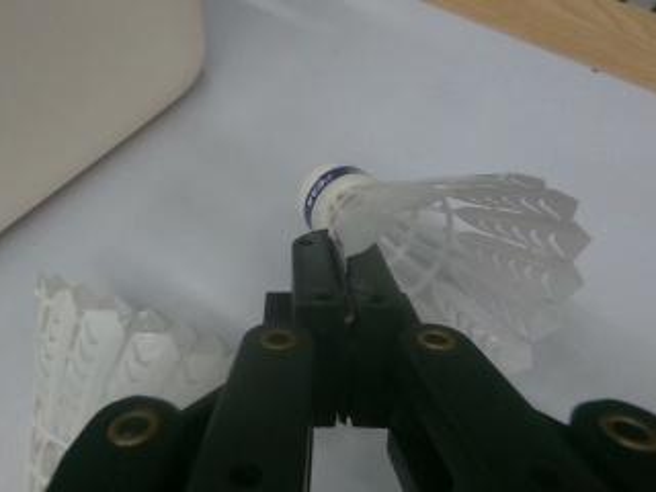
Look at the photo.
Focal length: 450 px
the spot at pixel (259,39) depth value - 226 millimeters
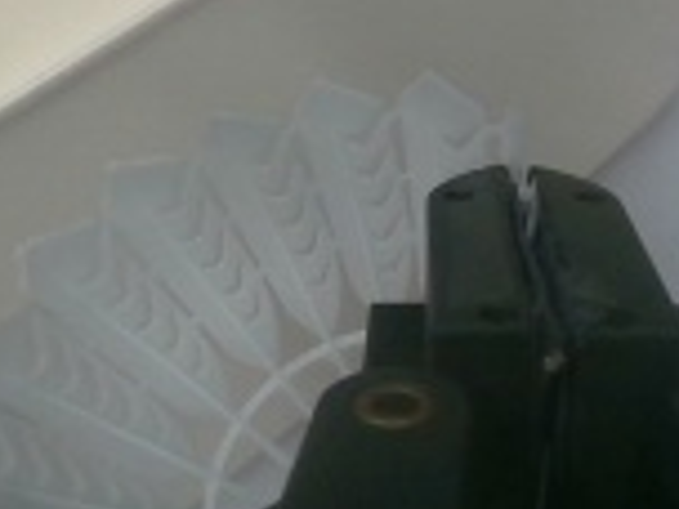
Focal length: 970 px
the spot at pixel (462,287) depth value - 85 millimeters
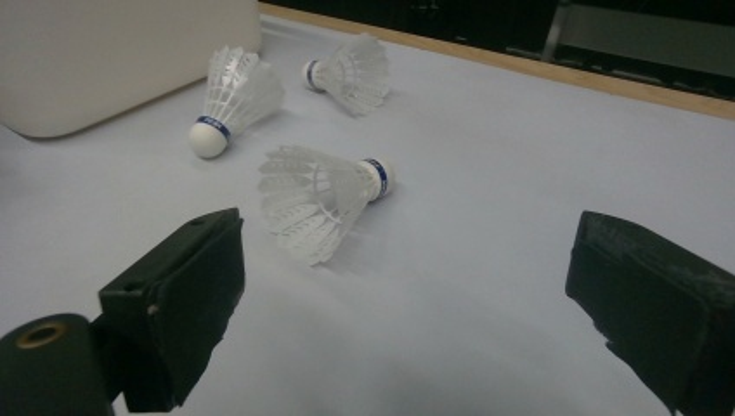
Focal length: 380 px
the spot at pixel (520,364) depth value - 167 millimeters
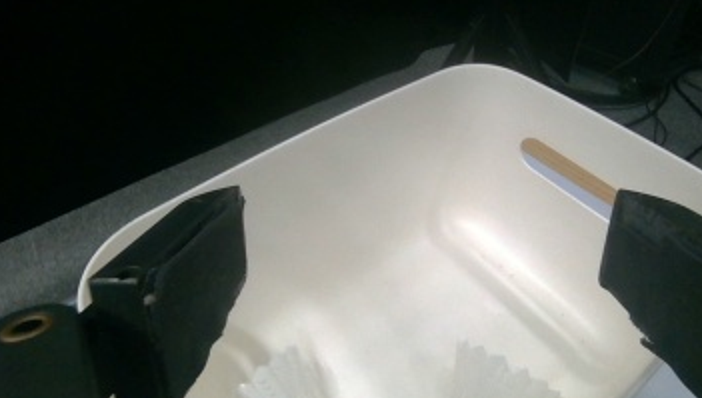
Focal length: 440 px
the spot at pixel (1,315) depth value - 1124 millimeters
